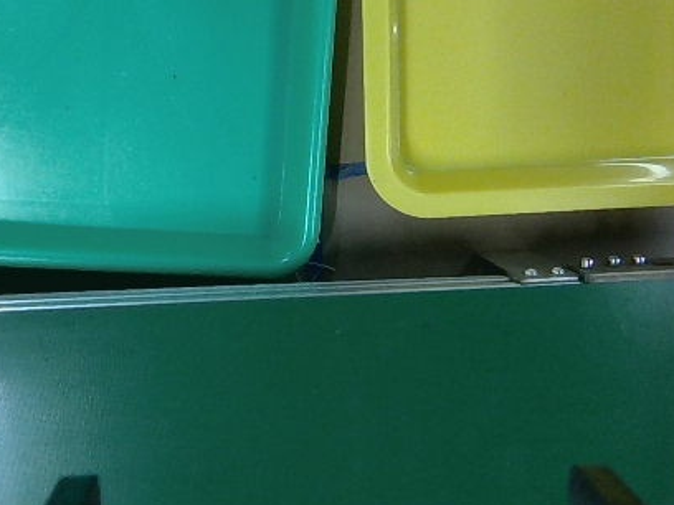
<question>I want to know how far pixel 246,291 is from the camera.
A. 146 mm B. 400 mm C. 242 mm D. 88 mm</question>
<answer>B.</answer>
<question>Find the distance between pixel 280,481 and the camera.
A. 827 mm B. 420 mm C. 1629 mm D. 213 mm</question>
<answer>B.</answer>
<question>distance from camera to pixel 245,28?
A. 681 mm B. 1084 mm C. 428 mm</question>
<answer>C.</answer>
<question>In this picture, how far from the camera is pixel 415,9?
A. 437 mm B. 249 mm C. 142 mm</question>
<answer>A.</answer>
<question>What distance is pixel 562,10 from the camera at?
A. 643 mm B. 313 mm C. 218 mm D. 449 mm</question>
<answer>D.</answer>
<question>Measure pixel 415,9 to pixel 245,28, straight line.
A. 98 mm B. 65 mm</question>
<answer>A.</answer>
<question>how far apart pixel 562,10 and pixel 246,291
A. 168 mm B. 243 mm</question>
<answer>B.</answer>
